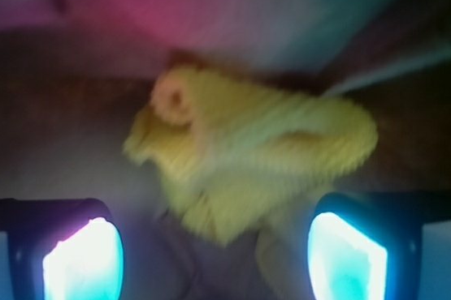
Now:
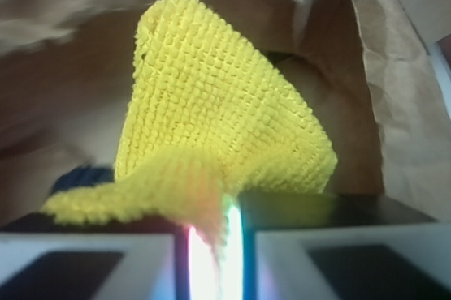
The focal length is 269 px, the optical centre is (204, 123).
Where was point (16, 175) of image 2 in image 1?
out of view
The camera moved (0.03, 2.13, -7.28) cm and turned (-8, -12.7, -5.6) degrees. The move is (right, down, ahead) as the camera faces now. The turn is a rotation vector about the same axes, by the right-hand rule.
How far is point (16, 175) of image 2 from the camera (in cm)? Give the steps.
Same point in image 1: out of view, so can't triangulate
Depth by eye ≈ 18.0 cm
